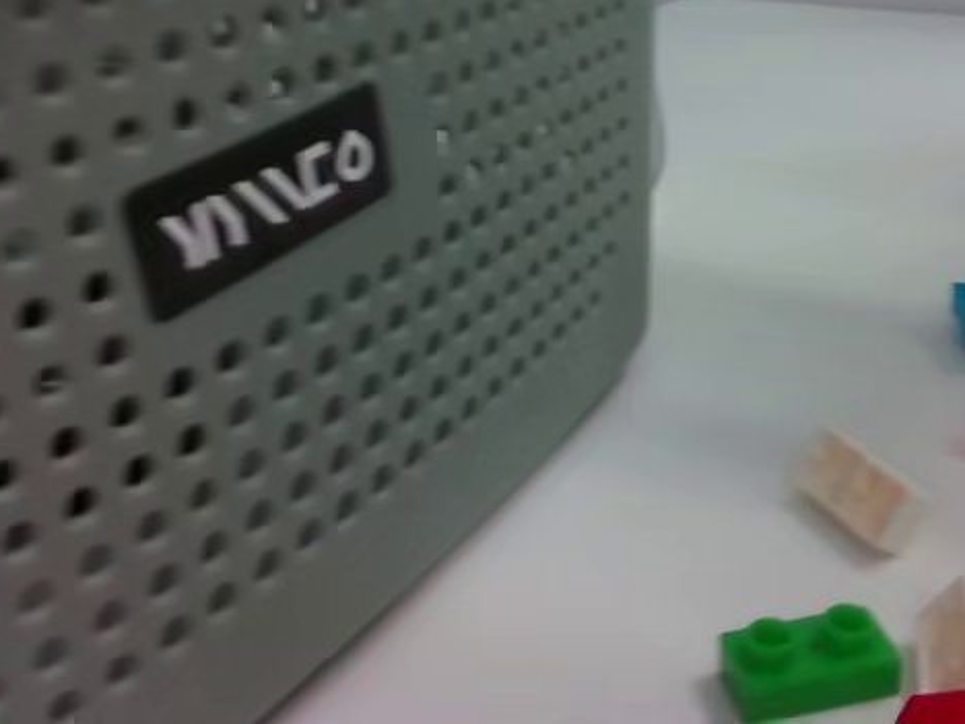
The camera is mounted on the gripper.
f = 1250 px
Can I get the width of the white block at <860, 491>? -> The white block at <860, 491>: about 1.7 centimetres.
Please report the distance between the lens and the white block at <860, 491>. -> That's 28.9 centimetres.
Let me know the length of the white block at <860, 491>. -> Probably 3.1 centimetres.
